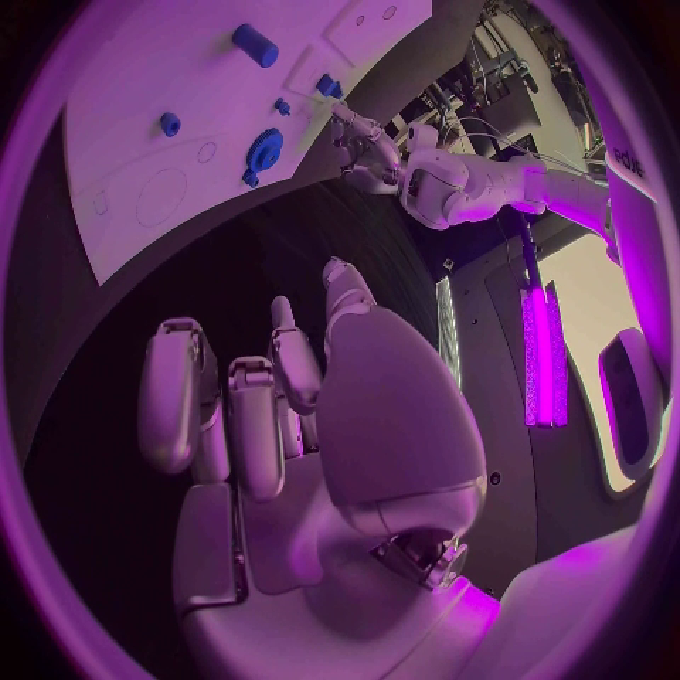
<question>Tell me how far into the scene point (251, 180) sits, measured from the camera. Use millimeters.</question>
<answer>239 millimeters.</answer>
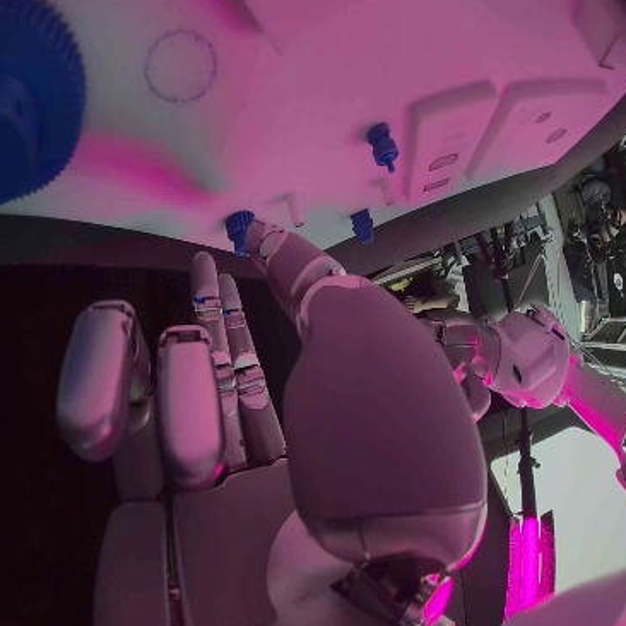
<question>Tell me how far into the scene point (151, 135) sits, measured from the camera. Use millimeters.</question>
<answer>68 millimeters.</answer>
